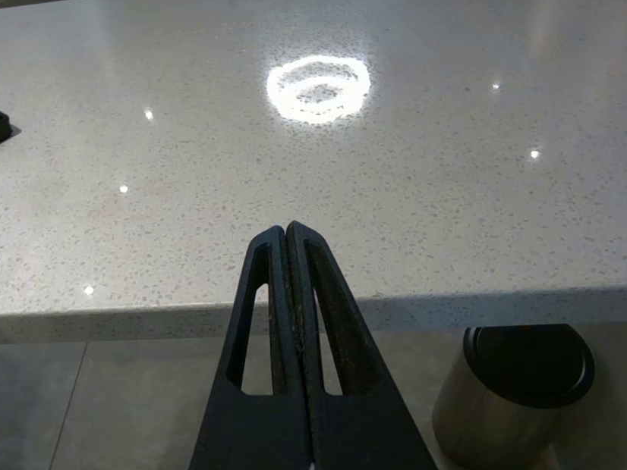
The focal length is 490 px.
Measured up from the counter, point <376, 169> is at 0 millimetres.
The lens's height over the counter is 246 millimetres.
